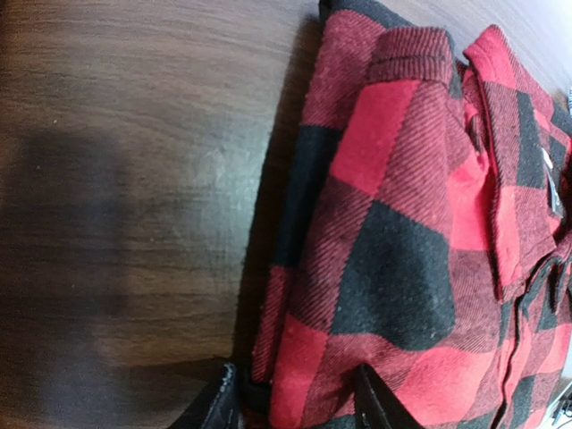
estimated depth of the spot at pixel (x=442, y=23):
11.8 cm.
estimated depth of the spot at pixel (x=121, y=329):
7.9 cm.
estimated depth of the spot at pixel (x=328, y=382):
7.5 cm.
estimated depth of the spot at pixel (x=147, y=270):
8.1 cm.
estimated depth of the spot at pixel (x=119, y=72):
7.1 cm.
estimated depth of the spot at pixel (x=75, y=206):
7.1 cm.
